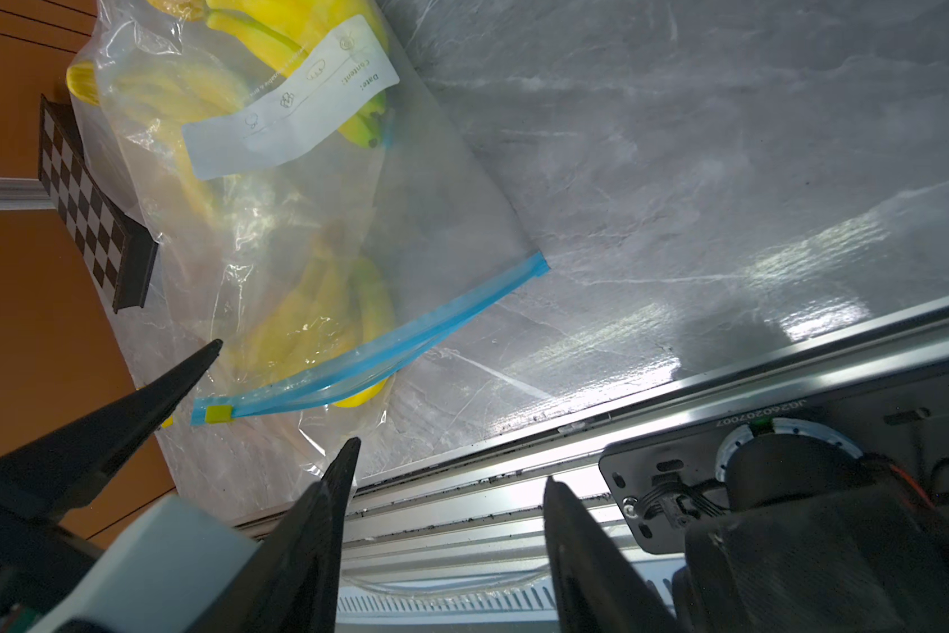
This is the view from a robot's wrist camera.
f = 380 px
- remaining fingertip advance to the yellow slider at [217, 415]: 9.7cm
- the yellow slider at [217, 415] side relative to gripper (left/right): left
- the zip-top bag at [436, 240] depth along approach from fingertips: 23.7cm
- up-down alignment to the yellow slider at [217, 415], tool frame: down by 6.7cm
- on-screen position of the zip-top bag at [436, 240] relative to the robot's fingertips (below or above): above
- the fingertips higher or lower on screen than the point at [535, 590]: higher
